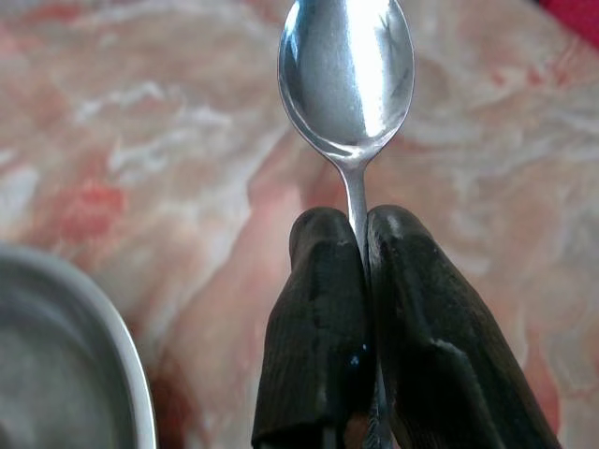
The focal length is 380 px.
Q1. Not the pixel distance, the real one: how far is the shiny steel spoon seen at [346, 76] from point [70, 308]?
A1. 0.130 metres.

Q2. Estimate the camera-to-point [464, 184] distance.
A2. 0.207 metres.

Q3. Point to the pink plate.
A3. Not in the image.

